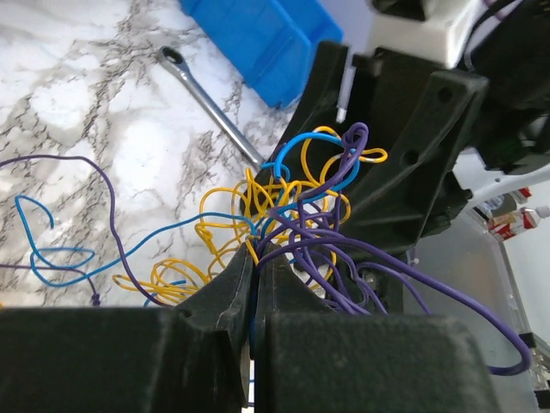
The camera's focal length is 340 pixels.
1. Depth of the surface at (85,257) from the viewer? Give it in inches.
10.1
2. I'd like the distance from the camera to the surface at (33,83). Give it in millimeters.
295
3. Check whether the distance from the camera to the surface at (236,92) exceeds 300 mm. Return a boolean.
true
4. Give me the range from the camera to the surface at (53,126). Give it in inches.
11.4
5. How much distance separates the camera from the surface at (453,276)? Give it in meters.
0.633
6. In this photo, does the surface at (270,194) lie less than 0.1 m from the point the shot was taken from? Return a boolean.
false
